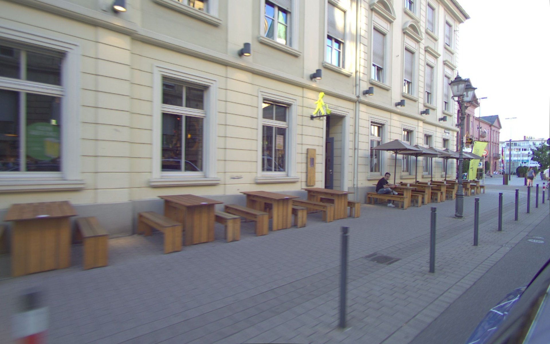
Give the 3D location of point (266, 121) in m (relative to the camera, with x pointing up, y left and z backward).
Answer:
(1.37, 0.15, -8.54)

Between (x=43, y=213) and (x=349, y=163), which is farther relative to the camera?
(x=349, y=163)

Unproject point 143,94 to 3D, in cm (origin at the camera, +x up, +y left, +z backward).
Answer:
(153, 273, -608)

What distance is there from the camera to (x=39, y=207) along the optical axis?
460 centimetres

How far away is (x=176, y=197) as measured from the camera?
249 inches

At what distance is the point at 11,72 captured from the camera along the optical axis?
15.5 feet

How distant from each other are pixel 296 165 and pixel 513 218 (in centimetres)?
694

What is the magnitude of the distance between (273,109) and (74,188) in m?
5.57

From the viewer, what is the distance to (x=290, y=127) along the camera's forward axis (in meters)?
9.12

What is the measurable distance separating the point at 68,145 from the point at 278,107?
5887 millimetres

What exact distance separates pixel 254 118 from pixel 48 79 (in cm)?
459

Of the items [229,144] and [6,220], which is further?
[229,144]

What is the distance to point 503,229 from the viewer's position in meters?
7.20

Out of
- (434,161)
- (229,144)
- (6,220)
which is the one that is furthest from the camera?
(434,161)

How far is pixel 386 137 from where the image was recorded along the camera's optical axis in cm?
1274

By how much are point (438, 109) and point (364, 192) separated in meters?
9.37

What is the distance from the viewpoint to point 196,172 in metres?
7.09

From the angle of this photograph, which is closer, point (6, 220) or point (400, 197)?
point (6, 220)

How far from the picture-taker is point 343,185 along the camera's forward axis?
11045 millimetres

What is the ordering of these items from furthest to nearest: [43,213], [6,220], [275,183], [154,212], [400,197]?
[400,197] > [275,183] > [154,212] > [43,213] > [6,220]

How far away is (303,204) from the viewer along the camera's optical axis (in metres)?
8.45

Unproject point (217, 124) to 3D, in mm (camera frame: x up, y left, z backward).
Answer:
(1076, 1376, -7268)

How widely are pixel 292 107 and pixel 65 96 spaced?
5.93m
